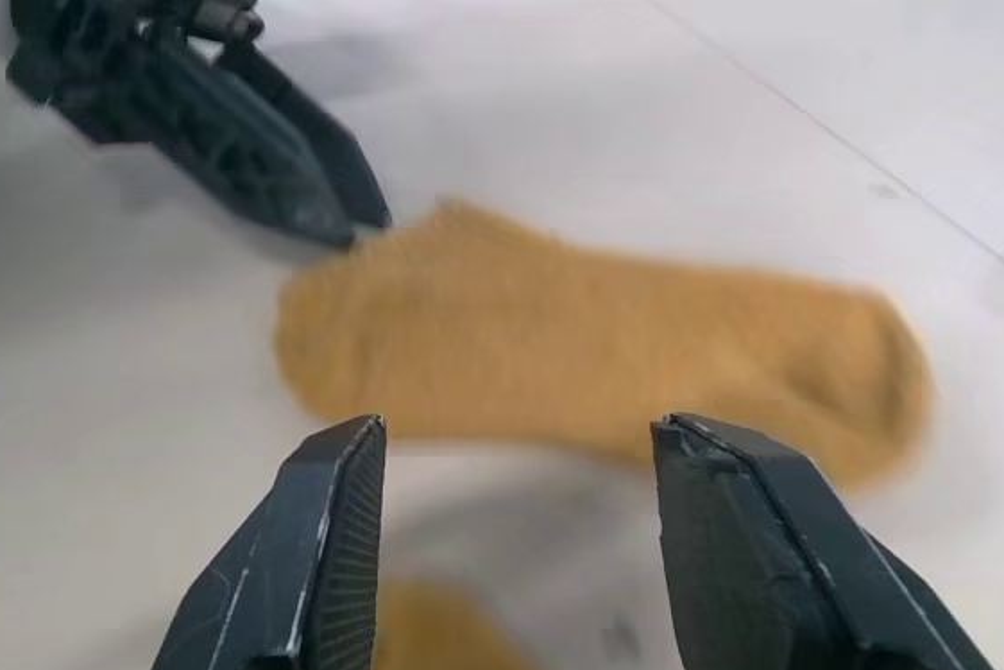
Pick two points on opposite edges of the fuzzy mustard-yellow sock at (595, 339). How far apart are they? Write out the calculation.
Actual size ≈ 18.1 cm
Endpoints: (281, 303), (928, 378)
Apparent size = √((928 − 281)² + (378 − 303)²) = 651 px
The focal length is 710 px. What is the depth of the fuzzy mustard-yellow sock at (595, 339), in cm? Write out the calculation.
Depth = focal length × actual size / apparent size = 710 × 18.1 / 651 = 19.7 cm
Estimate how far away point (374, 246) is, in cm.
21.4
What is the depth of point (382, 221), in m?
0.220
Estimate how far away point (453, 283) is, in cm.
20.8
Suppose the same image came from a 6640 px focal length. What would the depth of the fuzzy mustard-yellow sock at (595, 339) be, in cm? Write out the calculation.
Depth = focal length × actual size / apparent size = 6640 × 18.1 / 651 = 184.6 cm
